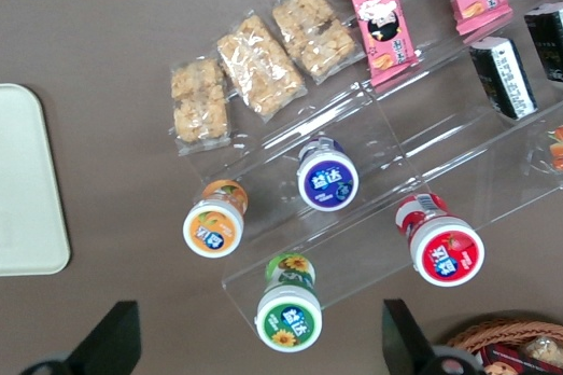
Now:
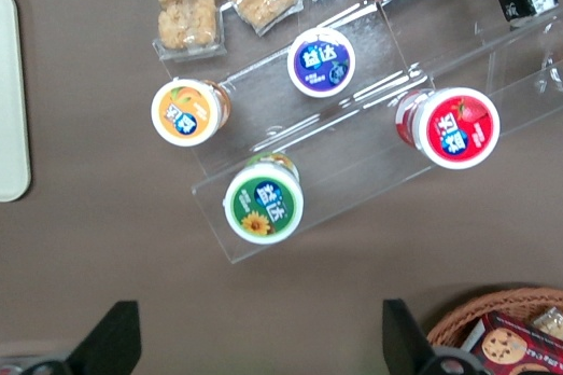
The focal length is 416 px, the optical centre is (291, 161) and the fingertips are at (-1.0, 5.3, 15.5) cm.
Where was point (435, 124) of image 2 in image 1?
[429, 254]
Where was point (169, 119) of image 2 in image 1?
[199, 237]
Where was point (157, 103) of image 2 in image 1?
[188, 225]
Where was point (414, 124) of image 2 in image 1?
[412, 248]
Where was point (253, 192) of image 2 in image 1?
[280, 315]
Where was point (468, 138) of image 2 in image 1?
[458, 263]
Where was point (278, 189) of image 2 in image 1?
[300, 311]
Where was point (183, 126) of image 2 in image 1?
[212, 242]
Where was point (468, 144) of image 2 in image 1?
[458, 268]
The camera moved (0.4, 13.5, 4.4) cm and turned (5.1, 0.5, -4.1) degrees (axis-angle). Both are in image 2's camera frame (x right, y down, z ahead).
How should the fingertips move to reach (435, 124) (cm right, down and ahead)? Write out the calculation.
Same point in image 1: (429, 254)
Lens distortion: small
With the camera's turn undone = (429, 254) rotated by (-5.1, -0.5, 4.1) degrees = (420, 303)
Shift in y = 303 - 124 = 179 px
Pixels from centre = 303 - 161 = 142 px
Depth = (focal length * move down - pixels from centre * move ahead) / shift = (416 * 13.5 - 142 * 4.4) / 179 = (5616 - 624.8) / 179 = 4991.2 / 179 = 27.9 cm
Right of the camera = (x - centre x) * depth / focal length = (435 - 291) * 27.9 / 416 = 9.7 cm
Down from the camera = (y - centre y) * depth / focal length = (124 - 161) * 27.9 / 416 = -2.5 cm
Offset = (right, down, depth) - fingertips = (9.7, -2.5, 27.9) - (-1.0, 5.3, 15.5) = (10.7, -7.8, 12.4) cm
Between the fingers? no
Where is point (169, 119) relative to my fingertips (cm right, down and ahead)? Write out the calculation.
Same point in image 1: (199, 237)
Lens distortion: small
With the camera's turn undone = (199, 237) rotated by (-5.1, -0.5, 4.1) degrees = (187, 269)
Shift in y = 269 - 119 = 150 px
Pixels from centre = 269 - 161 = 108 px
Depth = (focal length * move down - pixels from centre * move ahead) / shift = (416 * 13.5 - 108 * 4.4) / 150 = (5616 - 475.2) / 150 = 5140.8 / 150 = 34.3 cm
Right of the camera = (x - centre x) * depth / focal length = (169 - 291) * 34.3 / 416 = -10.1 cm
Down from the camera = (y - centre y) * depth / focal length = (119 - 161) * 34.3 / 416 = -3.5 cm
Offset = (right, down, depth) - fingertips = (-10.1, -3.5, 34.3) - (-1.0, 5.3, 15.5) = (-9.1, -8.8, 18.8) cm
Between the fingers? no
